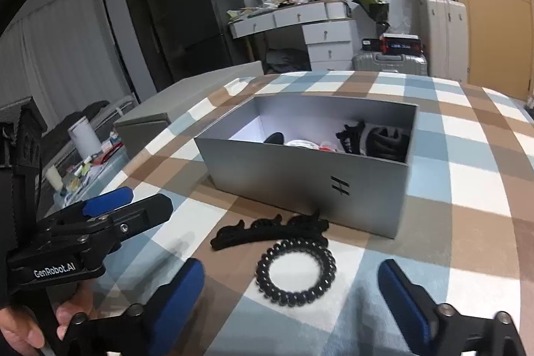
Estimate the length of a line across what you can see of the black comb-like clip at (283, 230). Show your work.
Real size ≈ 8.6 cm
Edge pixels: (217, 232), (327, 229)
Size in the image = √((327 − 217)² + (232 − 229)²) = 110 px
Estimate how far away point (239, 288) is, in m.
0.149
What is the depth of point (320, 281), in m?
0.136
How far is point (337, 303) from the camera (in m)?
0.129
